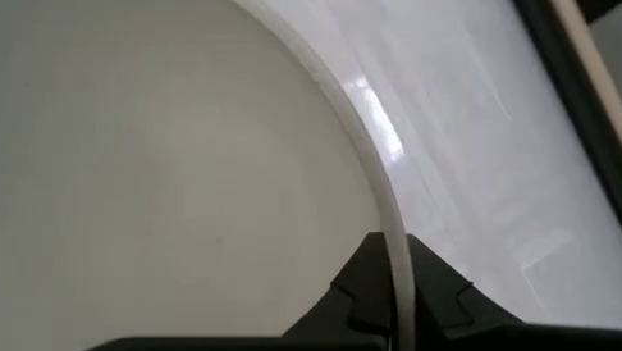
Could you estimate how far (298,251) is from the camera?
4.98 inches

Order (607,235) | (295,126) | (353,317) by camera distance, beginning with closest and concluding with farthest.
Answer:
(353,317), (295,126), (607,235)

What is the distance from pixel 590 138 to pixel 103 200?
1.044ft

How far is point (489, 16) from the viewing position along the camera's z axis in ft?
1.020

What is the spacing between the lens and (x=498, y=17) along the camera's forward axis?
0.310 metres

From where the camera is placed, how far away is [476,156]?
0.308m

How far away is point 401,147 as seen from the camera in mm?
316

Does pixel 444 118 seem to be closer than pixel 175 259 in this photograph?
No

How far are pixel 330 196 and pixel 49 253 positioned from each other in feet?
0.316

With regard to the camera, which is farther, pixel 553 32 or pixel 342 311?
pixel 553 32

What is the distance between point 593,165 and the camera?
0.298 m

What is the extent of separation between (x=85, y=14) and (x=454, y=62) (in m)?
0.264

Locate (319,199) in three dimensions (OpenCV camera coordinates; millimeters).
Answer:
(3, 7, 119)

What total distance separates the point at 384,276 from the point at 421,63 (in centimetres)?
26.8

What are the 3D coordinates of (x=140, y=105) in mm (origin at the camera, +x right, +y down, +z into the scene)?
(-50, -20, 128)

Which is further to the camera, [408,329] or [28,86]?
[28,86]

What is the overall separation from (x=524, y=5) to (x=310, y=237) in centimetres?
28.2

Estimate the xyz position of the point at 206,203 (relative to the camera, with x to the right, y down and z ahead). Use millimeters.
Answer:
(-32, 9, 134)

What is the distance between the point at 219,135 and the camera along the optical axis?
126 mm

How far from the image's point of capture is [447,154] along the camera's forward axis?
1.021ft

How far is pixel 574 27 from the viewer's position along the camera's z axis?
29.4 cm

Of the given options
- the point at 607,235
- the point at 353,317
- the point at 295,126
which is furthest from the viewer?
the point at 607,235

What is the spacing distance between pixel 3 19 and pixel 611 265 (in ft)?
1.215
